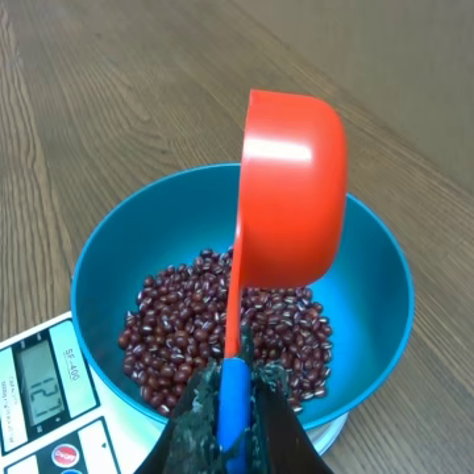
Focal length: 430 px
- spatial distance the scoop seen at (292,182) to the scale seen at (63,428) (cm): 21.3
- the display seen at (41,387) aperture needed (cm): 2.3
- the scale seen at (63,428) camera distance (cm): 24.0
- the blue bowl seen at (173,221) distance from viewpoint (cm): 27.8
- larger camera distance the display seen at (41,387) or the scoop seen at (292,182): display
